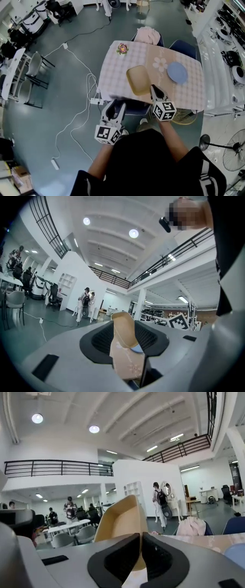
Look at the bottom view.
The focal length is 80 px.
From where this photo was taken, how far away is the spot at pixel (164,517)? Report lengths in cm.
236.4 centimetres
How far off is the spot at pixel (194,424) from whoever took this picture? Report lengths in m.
3.774 metres
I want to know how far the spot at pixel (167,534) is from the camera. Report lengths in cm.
180.4 centimetres
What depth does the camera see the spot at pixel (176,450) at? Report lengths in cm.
376.6 centimetres
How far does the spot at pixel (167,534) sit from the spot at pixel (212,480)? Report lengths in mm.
4362 millimetres
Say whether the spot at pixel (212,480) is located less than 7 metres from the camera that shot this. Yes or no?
yes
